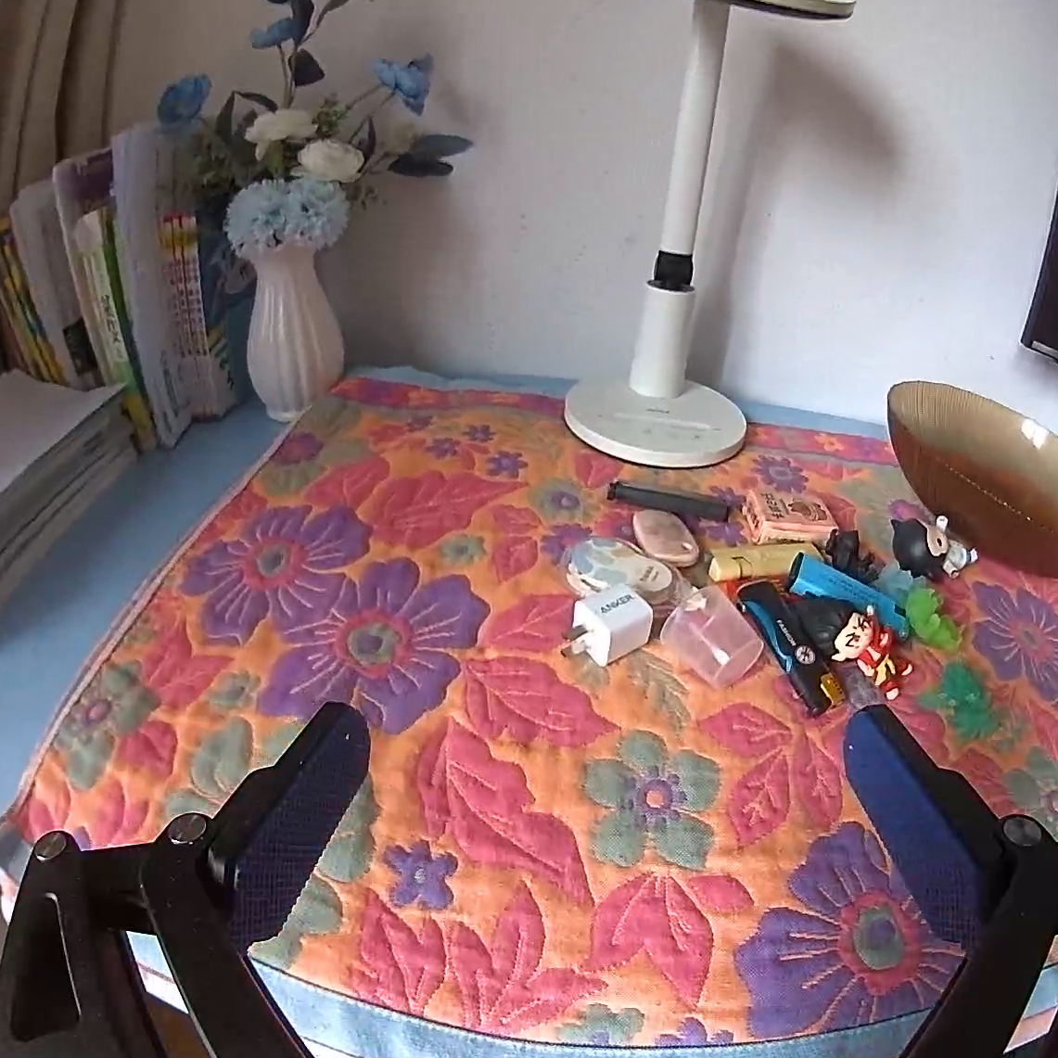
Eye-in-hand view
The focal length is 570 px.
[request] Which way should I push the black figurine to get it closer to the white desk lamp: right or left, from the camera's view?
[reply] left
[request] Which side of the black figurine, left or right from the camera's view, is nearer to the white desk lamp for a hand to reach in?
[reply] left
